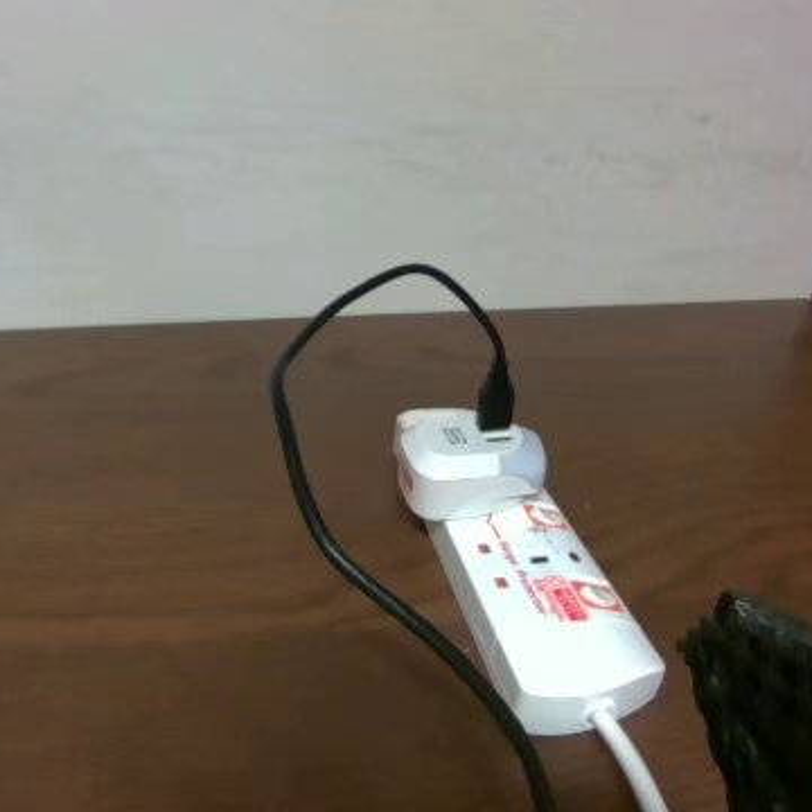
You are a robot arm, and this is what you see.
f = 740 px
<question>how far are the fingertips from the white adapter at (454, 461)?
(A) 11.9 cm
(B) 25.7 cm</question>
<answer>B</answer>
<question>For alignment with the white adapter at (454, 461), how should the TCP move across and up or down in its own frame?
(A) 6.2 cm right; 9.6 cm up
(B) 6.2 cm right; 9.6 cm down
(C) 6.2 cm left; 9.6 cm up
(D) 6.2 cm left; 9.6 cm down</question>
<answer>B</answer>
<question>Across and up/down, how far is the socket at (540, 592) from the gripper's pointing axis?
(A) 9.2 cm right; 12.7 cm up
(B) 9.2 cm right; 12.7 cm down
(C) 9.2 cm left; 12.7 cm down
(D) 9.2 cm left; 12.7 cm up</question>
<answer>B</answer>
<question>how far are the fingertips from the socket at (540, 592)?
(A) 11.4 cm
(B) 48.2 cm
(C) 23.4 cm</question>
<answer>C</answer>
